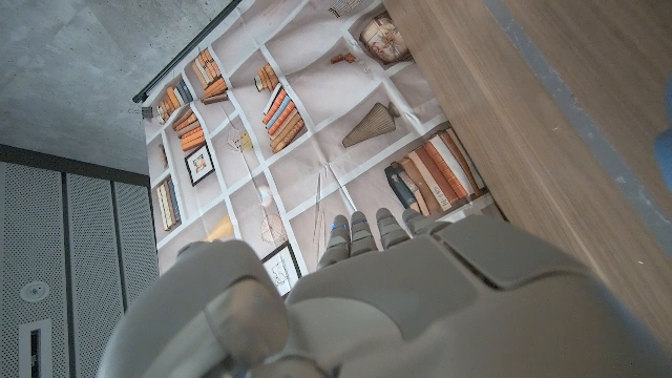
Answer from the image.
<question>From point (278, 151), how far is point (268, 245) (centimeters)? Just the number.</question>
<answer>21.9</answer>
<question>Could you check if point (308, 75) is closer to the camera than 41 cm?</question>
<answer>No.</answer>
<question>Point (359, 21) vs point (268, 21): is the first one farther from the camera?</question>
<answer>No.</answer>
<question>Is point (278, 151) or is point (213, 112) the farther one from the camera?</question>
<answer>point (213, 112)</answer>
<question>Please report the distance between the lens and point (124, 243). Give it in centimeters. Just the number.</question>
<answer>123.2</answer>
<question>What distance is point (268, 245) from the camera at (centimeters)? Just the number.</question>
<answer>56.1</answer>
